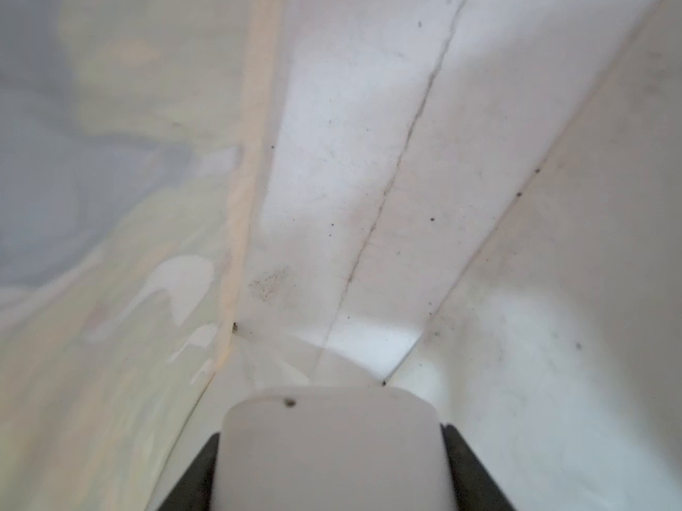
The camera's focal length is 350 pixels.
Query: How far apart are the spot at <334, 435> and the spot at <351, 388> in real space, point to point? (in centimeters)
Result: 1 cm
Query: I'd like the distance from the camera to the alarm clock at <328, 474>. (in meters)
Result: 0.07 m
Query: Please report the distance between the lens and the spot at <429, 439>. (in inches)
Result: 3 in
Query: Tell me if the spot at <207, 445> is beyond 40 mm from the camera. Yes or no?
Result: yes
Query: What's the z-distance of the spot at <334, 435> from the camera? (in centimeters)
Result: 7 cm
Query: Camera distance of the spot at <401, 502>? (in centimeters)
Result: 7 cm
